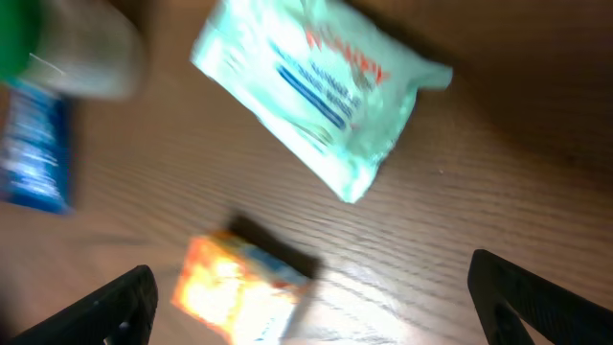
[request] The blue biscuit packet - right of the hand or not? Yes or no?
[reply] no
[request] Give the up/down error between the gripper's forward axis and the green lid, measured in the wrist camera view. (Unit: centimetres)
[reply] up by 6.5
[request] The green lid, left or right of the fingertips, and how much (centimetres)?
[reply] left by 15.5
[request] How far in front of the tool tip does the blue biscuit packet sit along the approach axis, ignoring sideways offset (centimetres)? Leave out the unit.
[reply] 17.8
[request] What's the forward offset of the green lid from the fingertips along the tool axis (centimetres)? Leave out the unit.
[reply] 11.1
